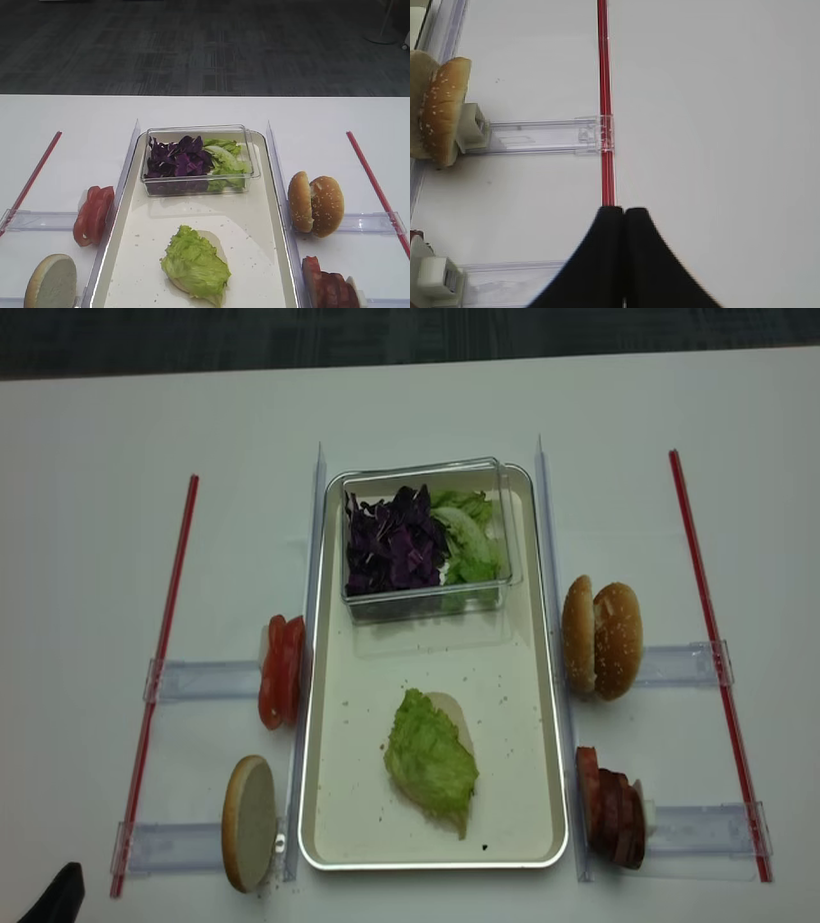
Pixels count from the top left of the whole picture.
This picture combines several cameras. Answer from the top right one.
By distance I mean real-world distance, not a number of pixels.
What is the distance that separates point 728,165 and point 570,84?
17.6 centimetres

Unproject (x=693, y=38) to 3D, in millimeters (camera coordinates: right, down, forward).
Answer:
(87, -128, 478)

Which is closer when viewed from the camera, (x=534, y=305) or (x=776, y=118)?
(x=534, y=305)

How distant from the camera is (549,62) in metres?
0.460

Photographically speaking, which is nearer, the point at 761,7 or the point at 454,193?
the point at 454,193

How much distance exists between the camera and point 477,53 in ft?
1.533

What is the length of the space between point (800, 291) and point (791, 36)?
277mm

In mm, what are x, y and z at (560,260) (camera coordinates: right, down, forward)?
(-42, 82, 350)

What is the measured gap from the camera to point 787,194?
377mm

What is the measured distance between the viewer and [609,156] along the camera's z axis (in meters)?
0.398

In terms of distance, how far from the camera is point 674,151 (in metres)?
0.401

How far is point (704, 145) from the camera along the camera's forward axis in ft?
1.323

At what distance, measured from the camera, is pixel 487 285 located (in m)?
0.340

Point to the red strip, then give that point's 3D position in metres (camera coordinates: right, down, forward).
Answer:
[603, 89], at (-0.012, -0.064, 0.439)

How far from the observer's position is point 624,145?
1.327 ft

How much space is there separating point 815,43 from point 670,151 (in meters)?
0.219

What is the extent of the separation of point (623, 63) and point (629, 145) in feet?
0.339

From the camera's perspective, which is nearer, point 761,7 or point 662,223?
point 662,223
